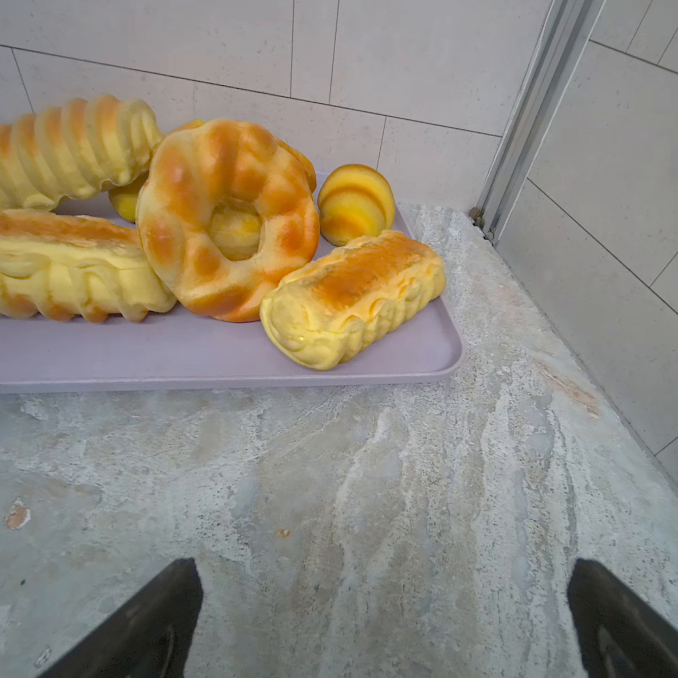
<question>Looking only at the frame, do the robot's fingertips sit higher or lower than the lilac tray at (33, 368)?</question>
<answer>In the frame, the robot's fingertips appear lower than the lilac tray at (33, 368).</answer>
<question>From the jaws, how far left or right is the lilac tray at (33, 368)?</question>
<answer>My estimate is 17.8 cm to the left.</answer>
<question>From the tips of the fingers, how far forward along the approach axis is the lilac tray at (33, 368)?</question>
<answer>11.7 cm from the fingertips.</answer>
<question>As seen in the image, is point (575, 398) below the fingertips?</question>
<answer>No.</answer>
